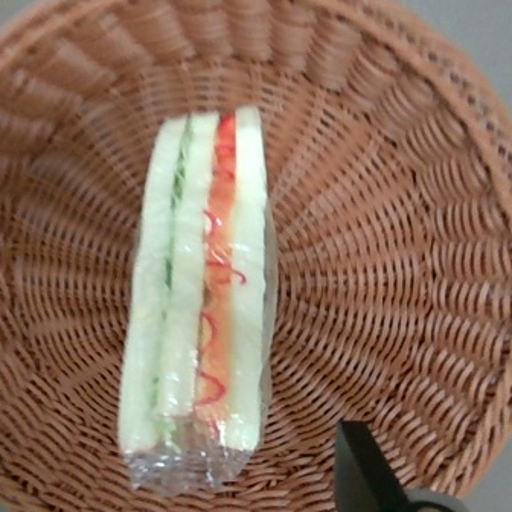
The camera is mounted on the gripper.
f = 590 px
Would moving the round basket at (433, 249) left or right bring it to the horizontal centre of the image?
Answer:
Left.
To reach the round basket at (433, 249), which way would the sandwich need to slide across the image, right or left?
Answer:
Right.
